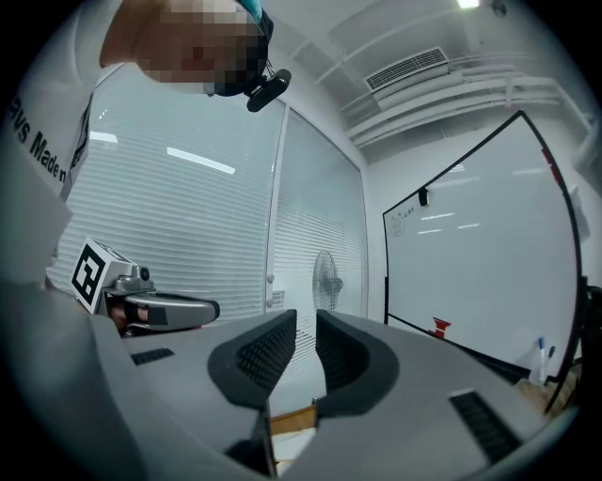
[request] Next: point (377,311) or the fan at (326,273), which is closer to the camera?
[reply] The fan at (326,273) is closest.
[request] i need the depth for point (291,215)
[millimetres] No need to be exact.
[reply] 725 millimetres from the camera.
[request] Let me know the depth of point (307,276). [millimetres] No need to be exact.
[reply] I'd estimate 755 millimetres.
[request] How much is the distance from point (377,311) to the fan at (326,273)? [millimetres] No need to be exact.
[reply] Roughly 859 millimetres.
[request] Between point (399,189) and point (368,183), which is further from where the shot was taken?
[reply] Point (368,183) is further away.
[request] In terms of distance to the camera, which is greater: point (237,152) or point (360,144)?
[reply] The farther one is point (360,144).
